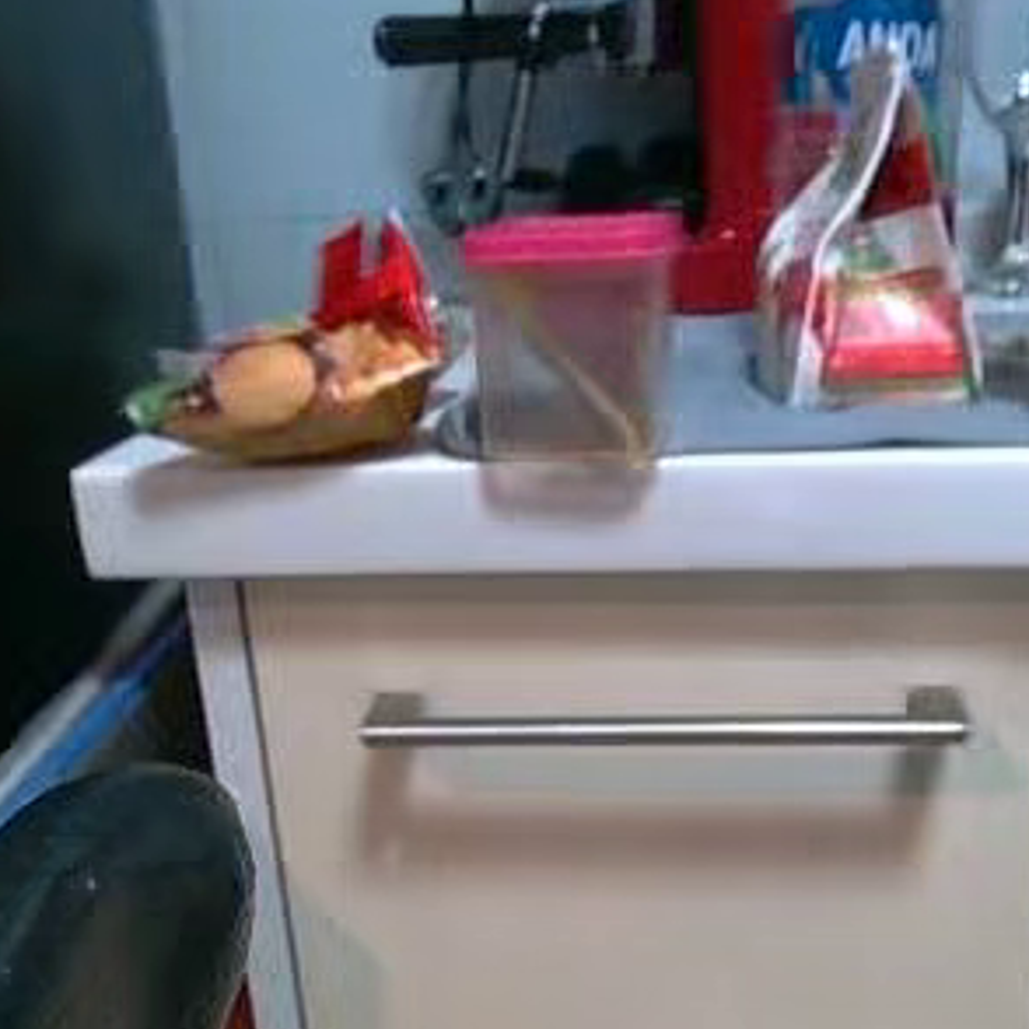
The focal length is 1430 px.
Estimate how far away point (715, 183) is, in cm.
74.7
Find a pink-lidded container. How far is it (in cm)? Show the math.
Position in the image: (565, 288)
Edges: (477, 337), (670, 337)
Span in pixels = 670 - 477 = 193 px
Physical span: about 6.1 cm
Depth = focal length * physical span / span in pixels = 1430 * 6.1 / 193 = 45.2 cm
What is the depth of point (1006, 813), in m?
0.532
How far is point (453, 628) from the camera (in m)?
0.512
